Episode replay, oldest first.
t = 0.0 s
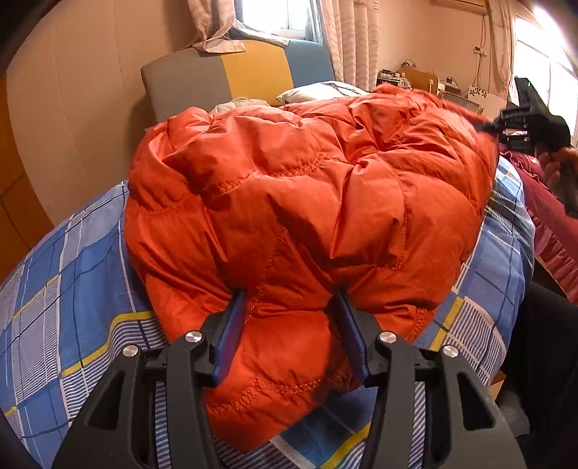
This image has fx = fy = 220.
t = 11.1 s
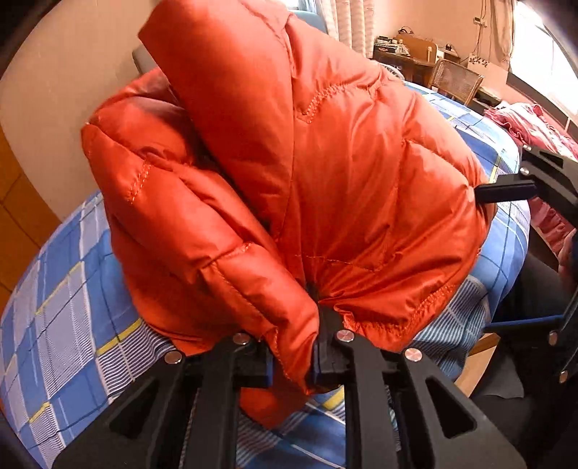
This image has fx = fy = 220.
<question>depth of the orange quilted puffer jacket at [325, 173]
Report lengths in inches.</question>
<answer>The orange quilted puffer jacket at [325, 173] sits about 3 inches away.</answer>
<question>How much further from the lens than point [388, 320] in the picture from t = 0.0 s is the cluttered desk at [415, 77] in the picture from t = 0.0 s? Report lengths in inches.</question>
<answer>About 55 inches.</answer>
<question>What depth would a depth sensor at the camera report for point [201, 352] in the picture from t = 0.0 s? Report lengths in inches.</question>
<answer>The depth is 3 inches.</answer>
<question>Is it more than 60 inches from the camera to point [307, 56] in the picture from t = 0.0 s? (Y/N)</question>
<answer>N</answer>
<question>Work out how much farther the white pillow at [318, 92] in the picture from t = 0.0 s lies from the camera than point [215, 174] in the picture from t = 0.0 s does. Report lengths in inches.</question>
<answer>The white pillow at [318, 92] in the picture from t = 0.0 s is farther by 27 inches.</answer>
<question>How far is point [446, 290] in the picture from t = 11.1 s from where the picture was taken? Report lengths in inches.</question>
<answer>Its depth is about 4 inches.</answer>
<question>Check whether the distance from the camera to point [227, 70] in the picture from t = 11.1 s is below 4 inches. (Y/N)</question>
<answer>Y</answer>
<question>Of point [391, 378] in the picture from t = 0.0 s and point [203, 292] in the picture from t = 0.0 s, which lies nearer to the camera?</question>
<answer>Going with point [391, 378] in the picture from t = 0.0 s.</answer>
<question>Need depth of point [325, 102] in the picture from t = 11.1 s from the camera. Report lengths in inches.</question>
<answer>Approximately 3 inches.</answer>
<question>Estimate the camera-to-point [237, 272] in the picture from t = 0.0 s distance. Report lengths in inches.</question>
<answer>The camera is 4 inches from point [237, 272] in the picture from t = 0.0 s.</answer>
